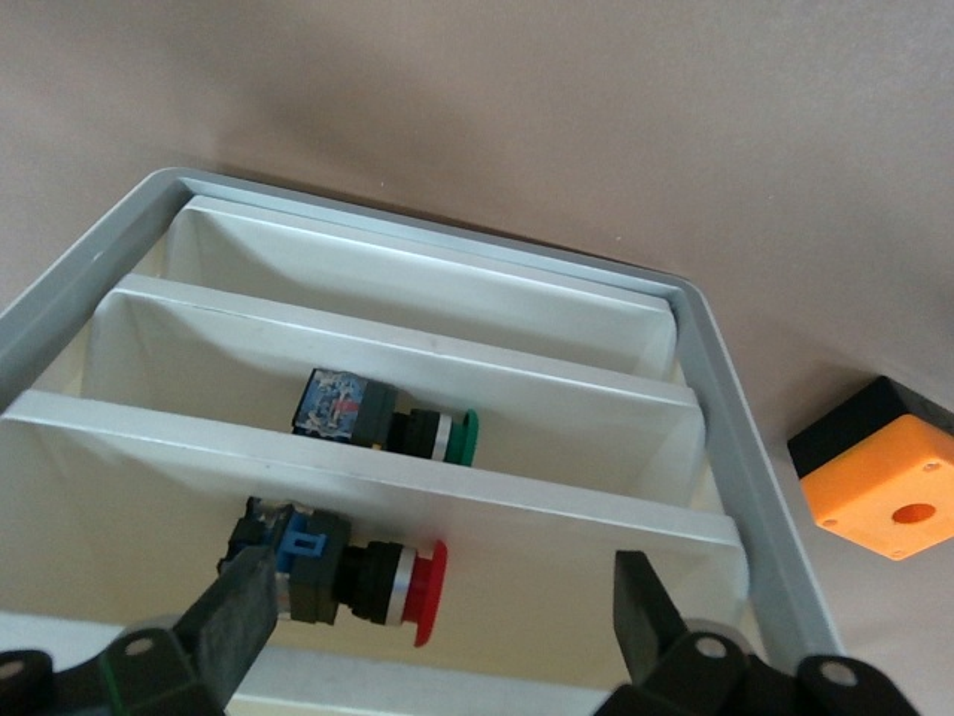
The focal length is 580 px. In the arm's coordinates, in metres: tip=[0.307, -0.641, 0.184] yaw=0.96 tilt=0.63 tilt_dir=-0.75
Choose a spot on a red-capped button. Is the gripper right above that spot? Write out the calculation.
Red-capped button: pixel (358, 575)
Where the gripper would land: (478, 350)
Offset right in the image ≈ -0.038 m
Offset up in the image ≈ -0.040 m
Image right, in the arm's axes = (cos(yaw), sin(yaw)) = (cos(0.96), sin(0.96)) = (0.574, 0.819)
Image up, in the arm's axes = (-sin(yaw), cos(yaw)) = (-0.819, 0.574)
Move = offset right * image right + offset up * image up = -0.038 * (0.574, 0.819) + (-0.040) * (-0.819, 0.574) = (0.011, -0.054) m
Goal = tip + move = (0.307, -0.641) + (0.011, -0.054) = (0.318, -0.695) m
Distance to move = sqrt(0.011^2 + (-0.054)^2) = 0.055 m
Lined up (within 0.02 m)? 0.055 >= 0.02, so no
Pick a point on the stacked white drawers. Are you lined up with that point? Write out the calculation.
Stacked white drawers: pixel (567, 446)
Where the gripper would land: (478, 350)
Offset right in the image ≈ 0.041 m
Offset up in the image ≈ -0.055 m
Image right, in the arm's axes = (cos(yaw), sin(yaw)) = (cos(0.96), sin(0.96)) = (0.574, 0.819)
Image up, in the arm's axes = (-sin(yaw), cos(yaw)) = (-0.819, 0.574)
Move = offset right * image right + offset up * image up = 0.041 * (0.574, 0.819) + (-0.055) * (-0.819, 0.574) = (0.069, 0.002) m
Goal = tip + move = (0.307, -0.641) + (0.069, 0.002) = (0.376, -0.639) m
Distance to move = sqrt(0.069^2 + 0.002^2) = 0.069 m
Lined up (within 0.02 m)? 0.069 >= 0.02, so no
